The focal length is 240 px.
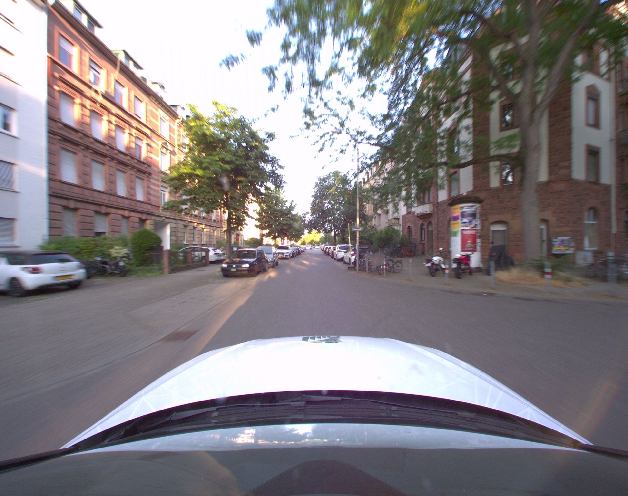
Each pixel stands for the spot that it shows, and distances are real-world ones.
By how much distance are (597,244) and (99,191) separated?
34753 millimetres

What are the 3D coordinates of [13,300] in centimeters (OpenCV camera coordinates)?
(-899, 154, 725)

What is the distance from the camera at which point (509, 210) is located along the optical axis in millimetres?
16021

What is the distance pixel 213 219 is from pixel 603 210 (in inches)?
1590

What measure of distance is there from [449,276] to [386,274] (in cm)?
294

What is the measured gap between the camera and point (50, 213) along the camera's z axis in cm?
1381

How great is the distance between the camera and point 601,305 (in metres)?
6.05

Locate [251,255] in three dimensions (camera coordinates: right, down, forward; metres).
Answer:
(-4.02, 0.48, 15.30)

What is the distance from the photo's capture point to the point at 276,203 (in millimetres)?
30970

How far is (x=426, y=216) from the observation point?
78.4 ft

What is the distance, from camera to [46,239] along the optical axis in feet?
44.3

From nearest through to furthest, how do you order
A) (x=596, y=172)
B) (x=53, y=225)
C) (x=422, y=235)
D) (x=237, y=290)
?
(x=237, y=290), (x=53, y=225), (x=596, y=172), (x=422, y=235)

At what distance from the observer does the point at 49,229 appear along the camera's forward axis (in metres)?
13.8

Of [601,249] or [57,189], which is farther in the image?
[601,249]

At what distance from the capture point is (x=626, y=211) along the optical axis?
17.1 m

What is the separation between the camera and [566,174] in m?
14.3

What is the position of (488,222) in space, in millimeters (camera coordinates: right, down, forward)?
(12522, -1813, 16735)

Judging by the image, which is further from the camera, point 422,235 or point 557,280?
point 422,235

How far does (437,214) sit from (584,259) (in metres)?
10.2

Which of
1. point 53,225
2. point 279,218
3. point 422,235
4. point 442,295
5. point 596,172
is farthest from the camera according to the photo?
point 279,218

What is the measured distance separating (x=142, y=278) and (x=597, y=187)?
2810 cm

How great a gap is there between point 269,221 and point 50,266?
77.1 feet

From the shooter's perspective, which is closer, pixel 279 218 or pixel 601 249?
pixel 601 249
